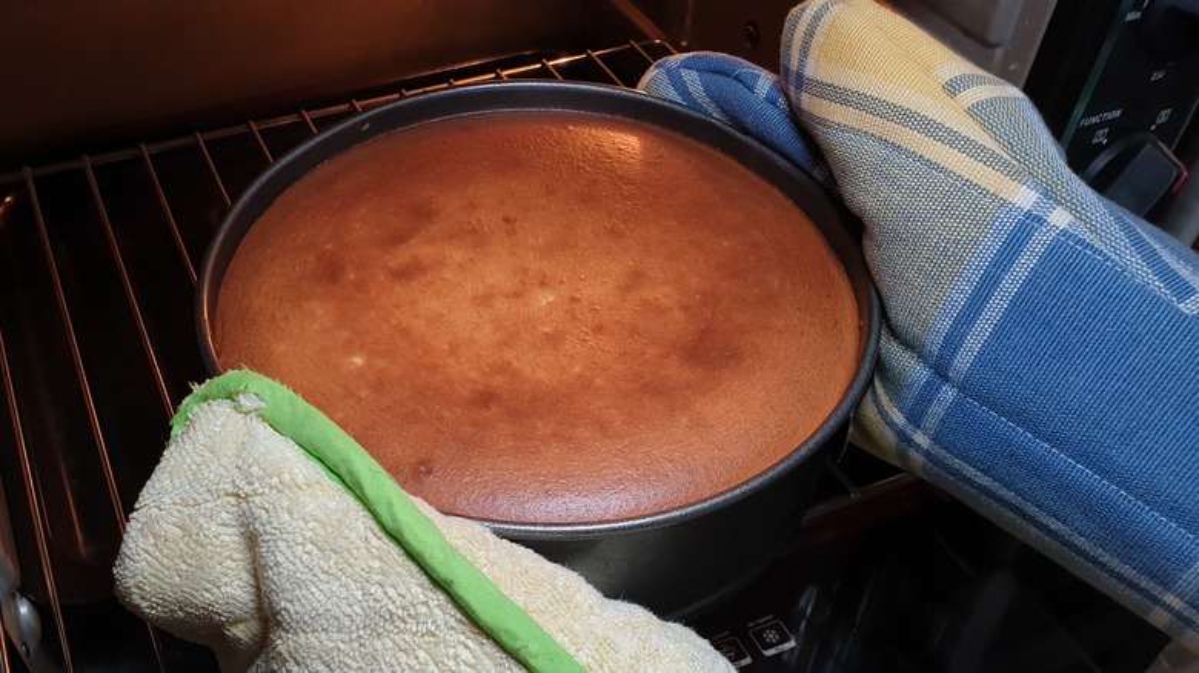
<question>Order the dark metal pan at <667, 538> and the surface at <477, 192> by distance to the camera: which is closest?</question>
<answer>The dark metal pan at <667, 538>.</answer>
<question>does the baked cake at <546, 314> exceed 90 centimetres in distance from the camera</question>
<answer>No.</answer>
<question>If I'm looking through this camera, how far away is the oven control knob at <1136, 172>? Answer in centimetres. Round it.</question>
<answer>About 59 centimetres.</answer>
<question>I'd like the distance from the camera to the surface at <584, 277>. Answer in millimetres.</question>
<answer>About 593 millimetres.</answer>
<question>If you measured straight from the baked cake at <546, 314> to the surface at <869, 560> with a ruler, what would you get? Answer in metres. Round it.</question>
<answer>About 0.19 metres.</answer>
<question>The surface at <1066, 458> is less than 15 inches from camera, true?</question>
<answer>No.</answer>
